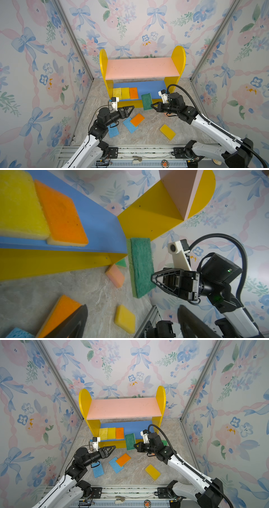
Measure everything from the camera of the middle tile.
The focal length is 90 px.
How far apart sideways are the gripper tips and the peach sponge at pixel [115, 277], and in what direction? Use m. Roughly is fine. It comes to 0.08 m left.
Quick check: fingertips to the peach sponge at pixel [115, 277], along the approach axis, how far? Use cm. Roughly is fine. About 31 cm, forward only.
